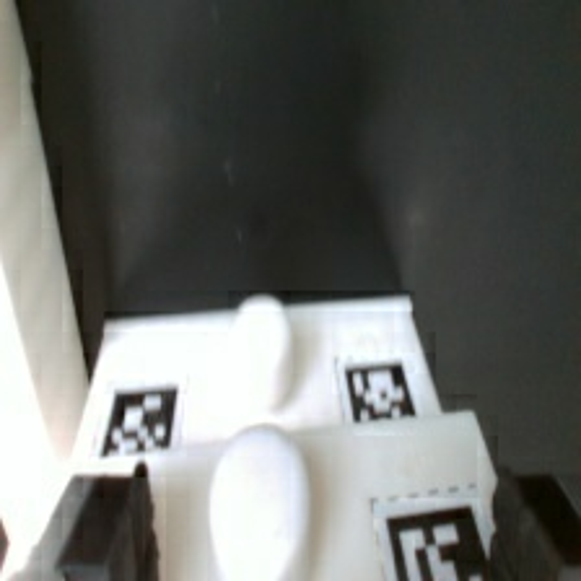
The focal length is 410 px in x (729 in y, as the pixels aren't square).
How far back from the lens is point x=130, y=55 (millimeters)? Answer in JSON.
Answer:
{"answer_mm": 121}
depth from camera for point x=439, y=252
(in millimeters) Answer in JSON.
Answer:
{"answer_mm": 153}
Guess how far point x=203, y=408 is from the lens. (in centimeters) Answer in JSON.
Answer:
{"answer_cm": 13.1}
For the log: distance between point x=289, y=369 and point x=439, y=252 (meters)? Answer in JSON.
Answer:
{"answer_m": 0.065}
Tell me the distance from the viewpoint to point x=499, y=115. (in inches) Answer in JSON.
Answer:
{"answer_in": 5.4}
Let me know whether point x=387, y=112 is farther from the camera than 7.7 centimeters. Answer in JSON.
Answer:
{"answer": true}
